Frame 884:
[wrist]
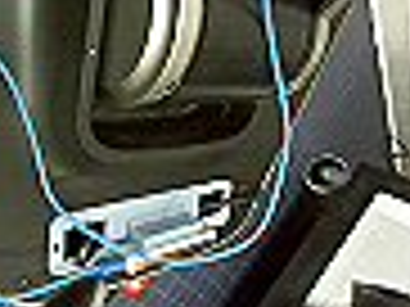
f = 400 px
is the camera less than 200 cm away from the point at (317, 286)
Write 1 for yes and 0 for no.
1
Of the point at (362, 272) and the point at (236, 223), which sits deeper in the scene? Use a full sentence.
Of the point at (362, 272) and the point at (236, 223), the one sitting further away is the point at (362, 272).
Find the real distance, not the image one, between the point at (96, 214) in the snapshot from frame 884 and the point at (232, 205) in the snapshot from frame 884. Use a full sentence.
In the real scene, the point at (96, 214) in the snapshot from frame 884 and the point at (232, 205) in the snapshot from frame 884 are separated by 18.1 cm, point to point.
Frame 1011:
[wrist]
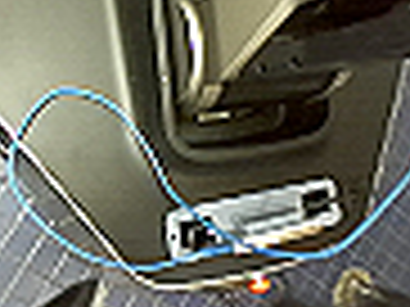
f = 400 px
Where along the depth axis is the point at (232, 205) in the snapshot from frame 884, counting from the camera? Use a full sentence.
The camera sees the point at (232, 205) in the snapshot from frame 884 at a depth of 46.7 cm.
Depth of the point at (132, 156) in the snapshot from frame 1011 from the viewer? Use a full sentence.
The z-distance from the camera to the point at (132, 156) in the snapshot from frame 1011 is 40.8 cm.
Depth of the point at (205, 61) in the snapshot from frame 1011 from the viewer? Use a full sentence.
The camera is separated from the point at (205, 61) in the snapshot from frame 1011 by 36.8 cm.
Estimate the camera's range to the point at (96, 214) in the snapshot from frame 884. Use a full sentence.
The estimated depth of the point at (96, 214) in the snapshot from frame 884 from the camera is 33.1 cm.
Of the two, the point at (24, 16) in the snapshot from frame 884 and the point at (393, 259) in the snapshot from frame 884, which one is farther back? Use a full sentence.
Comparing the point at (24, 16) in the snapshot from frame 884 with the point at (393, 259) in the snapshot from frame 884, the object at greater depth is the point at (393, 259) in the snapshot from frame 884.
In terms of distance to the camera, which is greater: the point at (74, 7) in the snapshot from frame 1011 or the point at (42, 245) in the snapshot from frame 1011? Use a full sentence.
Of the point at (74, 7) in the snapshot from frame 1011 and the point at (42, 245) in the snapshot from frame 1011, the more remote from the camera is the point at (42, 245) in the snapshot from frame 1011.
